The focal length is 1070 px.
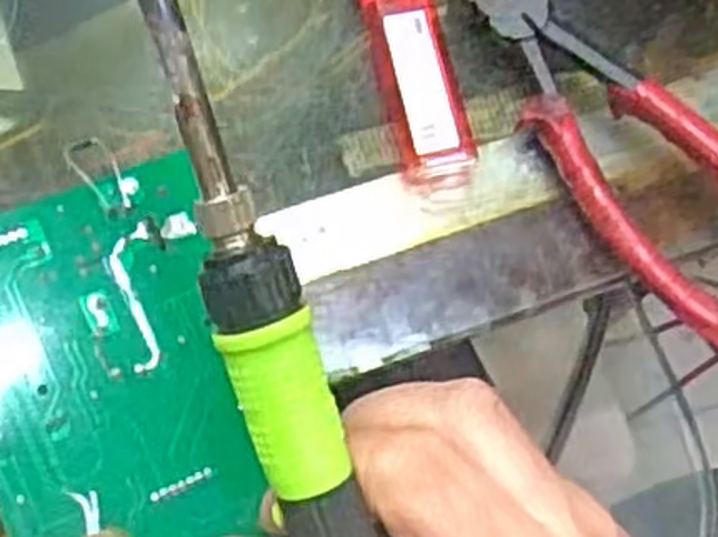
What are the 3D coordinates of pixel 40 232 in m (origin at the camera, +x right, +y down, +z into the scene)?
(-0.087, -0.010, 0.290)

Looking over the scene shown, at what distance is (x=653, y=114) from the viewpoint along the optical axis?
324mm

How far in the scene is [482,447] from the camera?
258mm

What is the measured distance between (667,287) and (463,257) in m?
0.059

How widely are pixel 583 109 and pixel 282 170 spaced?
10.0 centimetres

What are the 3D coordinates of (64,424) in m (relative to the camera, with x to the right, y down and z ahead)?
(-0.077, 0.041, 0.278)

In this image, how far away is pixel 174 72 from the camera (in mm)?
221

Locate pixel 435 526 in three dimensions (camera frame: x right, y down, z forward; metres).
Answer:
(0.017, 0.057, 0.242)

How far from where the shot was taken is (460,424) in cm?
25.9

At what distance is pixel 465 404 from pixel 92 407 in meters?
0.098

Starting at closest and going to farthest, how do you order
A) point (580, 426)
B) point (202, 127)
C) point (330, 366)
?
point (202, 127) < point (330, 366) < point (580, 426)

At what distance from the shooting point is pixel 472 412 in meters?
0.260

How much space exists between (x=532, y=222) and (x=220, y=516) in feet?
0.424

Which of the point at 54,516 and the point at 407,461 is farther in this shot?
the point at 54,516

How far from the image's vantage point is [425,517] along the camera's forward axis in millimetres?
242

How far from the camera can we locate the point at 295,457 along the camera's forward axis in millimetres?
237

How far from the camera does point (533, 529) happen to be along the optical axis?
254 mm

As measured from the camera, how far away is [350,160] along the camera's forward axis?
1.112ft

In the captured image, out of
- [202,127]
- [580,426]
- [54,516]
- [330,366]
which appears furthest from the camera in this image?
[580,426]

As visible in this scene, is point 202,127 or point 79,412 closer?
point 202,127

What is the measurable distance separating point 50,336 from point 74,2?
186 mm

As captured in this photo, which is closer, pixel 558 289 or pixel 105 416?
pixel 105 416

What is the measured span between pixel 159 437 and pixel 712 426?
73.9cm
